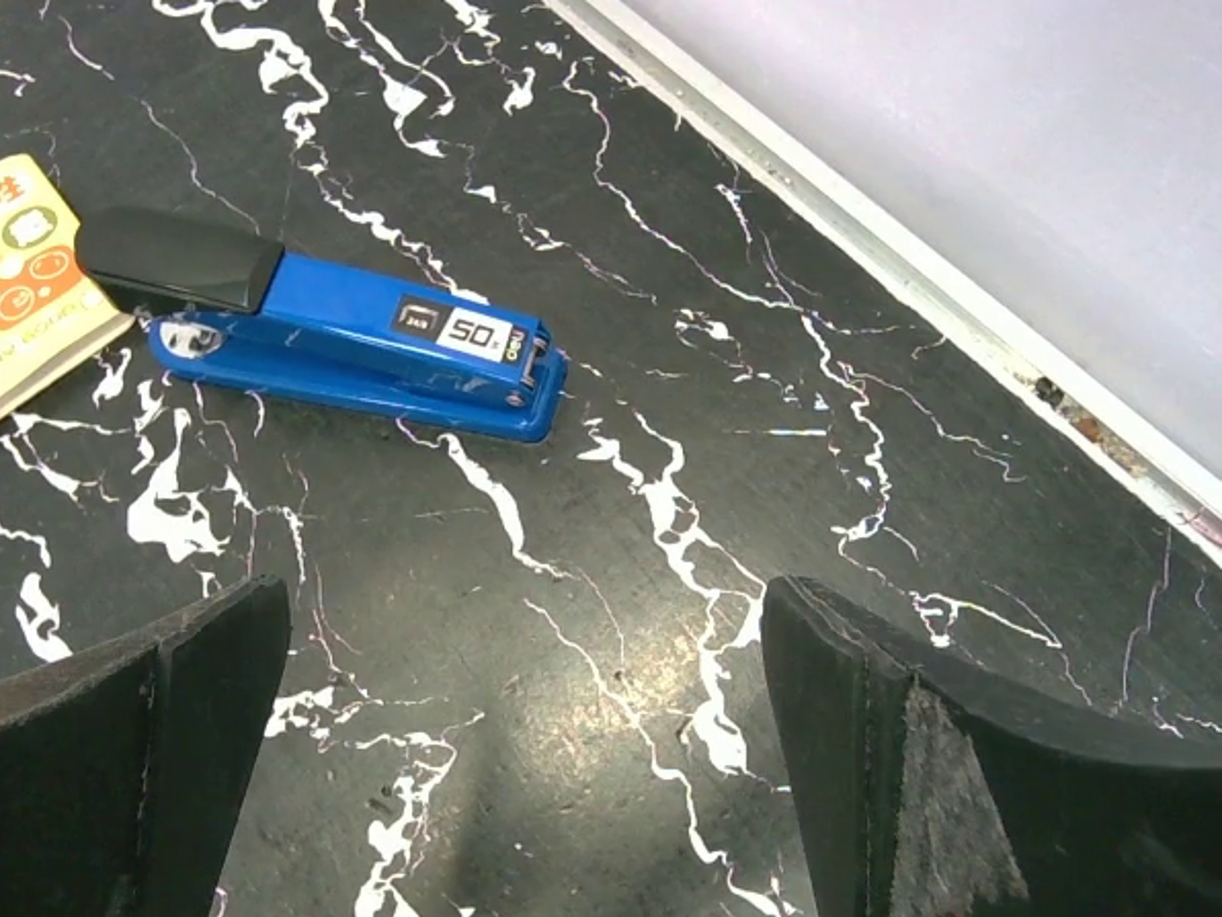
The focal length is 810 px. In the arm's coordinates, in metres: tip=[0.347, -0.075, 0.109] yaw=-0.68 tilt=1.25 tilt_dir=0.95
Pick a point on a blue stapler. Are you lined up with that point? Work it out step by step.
Blue stapler: at (353, 351)
Spot straight below the gripper: (585, 672)
Offset right in the picture ~ -0.065 m
Offset up in the picture ~ 0.091 m
Picture right, in the arm's axes = (cos(yaw), sin(yaw)) = (cos(-0.68), sin(-0.68)) = (0.778, -0.629)
Picture up, in the arm's axes = (-sin(yaw), cos(yaw)) = (0.629, 0.778)
Move = offset right * picture right + offset up * picture up = -0.065 * (0.778, -0.629) + 0.091 * (0.629, 0.778) = (0.007, 0.112) m
New position = tip + move = (0.347, -0.075) + (0.007, 0.112) = (0.354, 0.037) m
Length of the move = sqrt(0.007**2 + 0.112**2) = 0.112 m
Lined up (within 0.02 m)? 0.112 >= 0.02, so no
